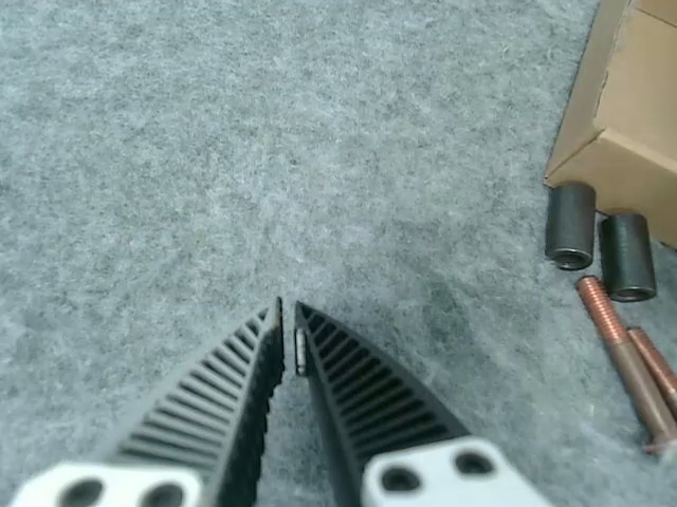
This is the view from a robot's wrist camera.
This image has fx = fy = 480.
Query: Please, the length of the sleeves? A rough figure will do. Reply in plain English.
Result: At full length, the sleeves measures close to 0.04 meters.
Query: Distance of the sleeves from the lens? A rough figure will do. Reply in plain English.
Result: The sleeves lies at roughly 0.19 meters from the camera.
